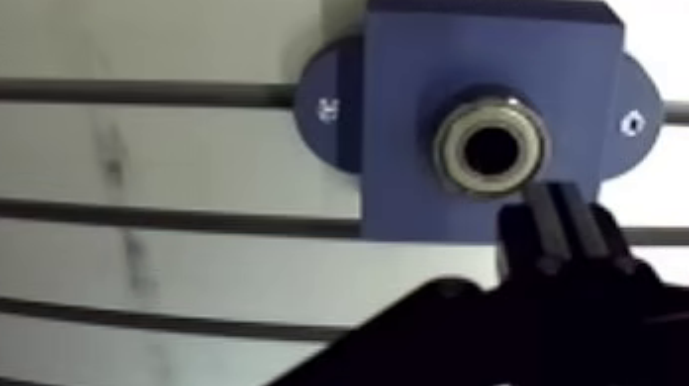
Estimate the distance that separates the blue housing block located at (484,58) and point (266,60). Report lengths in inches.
2.8
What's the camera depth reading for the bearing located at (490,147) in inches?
8.7
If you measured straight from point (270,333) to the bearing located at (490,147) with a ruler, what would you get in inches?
5.1
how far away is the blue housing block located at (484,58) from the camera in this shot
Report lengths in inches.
8.3
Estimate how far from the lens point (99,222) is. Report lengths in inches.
11.0
